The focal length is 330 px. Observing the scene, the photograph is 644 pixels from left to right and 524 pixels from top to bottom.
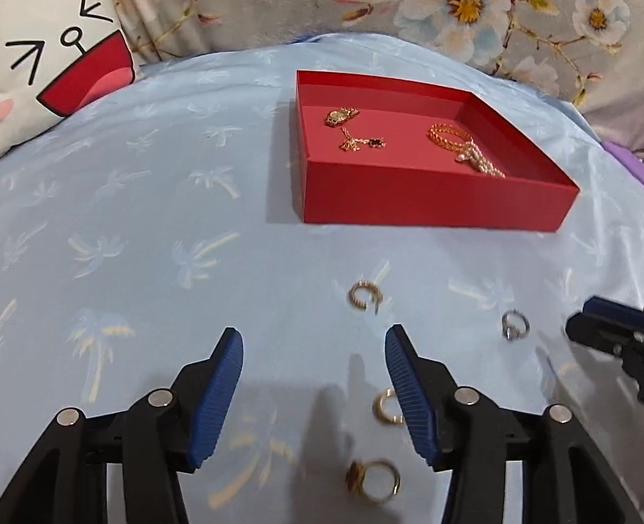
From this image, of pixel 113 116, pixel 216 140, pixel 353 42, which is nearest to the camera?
pixel 216 140

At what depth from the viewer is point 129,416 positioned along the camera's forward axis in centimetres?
6.4

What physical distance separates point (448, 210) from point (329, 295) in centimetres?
11.2

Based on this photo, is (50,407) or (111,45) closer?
(50,407)

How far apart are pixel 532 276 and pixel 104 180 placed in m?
0.364

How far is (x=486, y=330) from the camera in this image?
7.04 inches

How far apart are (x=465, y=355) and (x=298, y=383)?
0.299 ft

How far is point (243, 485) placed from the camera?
11.2cm

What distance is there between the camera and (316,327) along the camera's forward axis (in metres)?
0.172

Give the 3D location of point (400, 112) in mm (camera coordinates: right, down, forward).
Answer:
(107, -198, 405)

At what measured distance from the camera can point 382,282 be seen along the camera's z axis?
0.199 meters

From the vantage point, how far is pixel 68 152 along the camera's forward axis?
281 millimetres

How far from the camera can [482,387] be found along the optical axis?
0.499ft

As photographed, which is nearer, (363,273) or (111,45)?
(363,273)

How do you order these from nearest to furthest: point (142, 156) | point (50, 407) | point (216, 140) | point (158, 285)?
point (50, 407), point (158, 285), point (142, 156), point (216, 140)

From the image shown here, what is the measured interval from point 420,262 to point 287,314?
9.5cm

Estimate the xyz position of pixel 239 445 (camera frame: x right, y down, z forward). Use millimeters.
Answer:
(-35, 79, 125)

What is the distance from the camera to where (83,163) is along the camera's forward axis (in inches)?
10.48

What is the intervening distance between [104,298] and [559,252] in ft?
1.130

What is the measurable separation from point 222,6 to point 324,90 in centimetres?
28.2

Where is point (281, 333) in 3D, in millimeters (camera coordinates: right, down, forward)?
(-21, 37, 168)

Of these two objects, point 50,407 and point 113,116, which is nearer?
point 50,407

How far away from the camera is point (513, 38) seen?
453 millimetres
